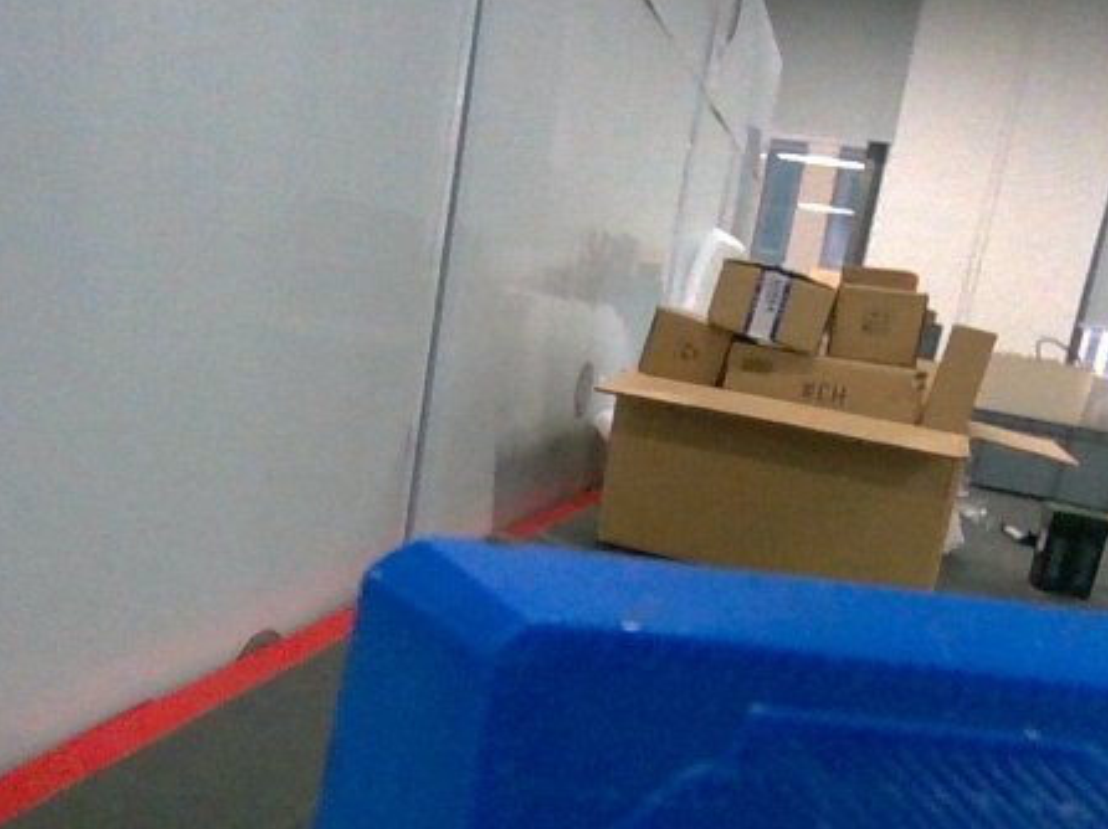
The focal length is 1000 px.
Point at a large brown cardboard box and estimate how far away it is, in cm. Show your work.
Location: (863, 388)
Opposite edges: (729, 362), (922, 398)
Apparent size = √((922 - 729)² + (398 - 362)²) = 196 px
True size ≈ 27.1 cm
Depth = focal length × true size / apparent size = 1000 × 27.1 / 196 = 138.3 cm
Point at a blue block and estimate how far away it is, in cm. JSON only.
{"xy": [530, 686], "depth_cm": 6.8}
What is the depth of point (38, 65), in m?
0.591
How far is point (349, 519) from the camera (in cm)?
107.8
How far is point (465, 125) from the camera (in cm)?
116.1
